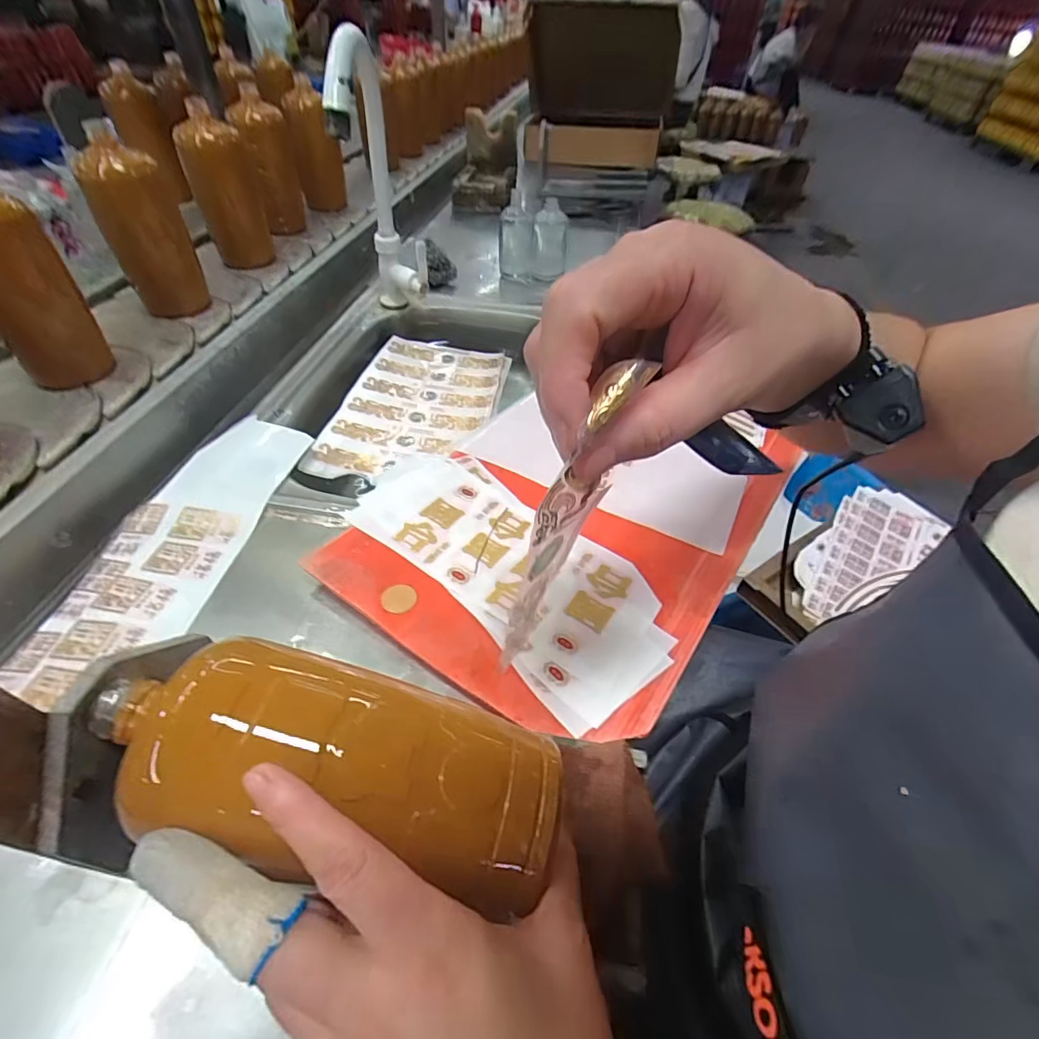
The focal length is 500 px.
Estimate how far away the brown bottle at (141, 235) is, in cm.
58.9
